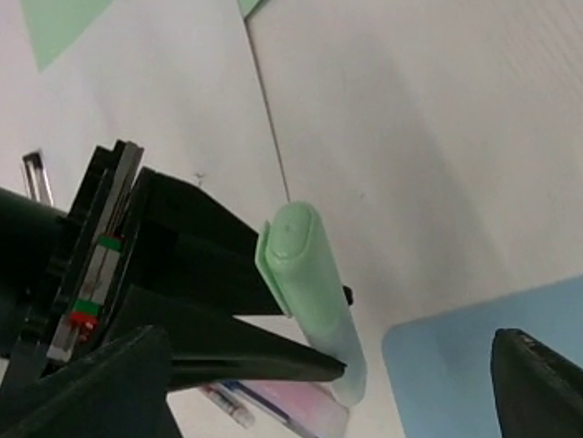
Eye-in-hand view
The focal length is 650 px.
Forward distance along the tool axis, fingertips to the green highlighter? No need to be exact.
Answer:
34 mm.
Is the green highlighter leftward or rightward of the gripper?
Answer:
Left.
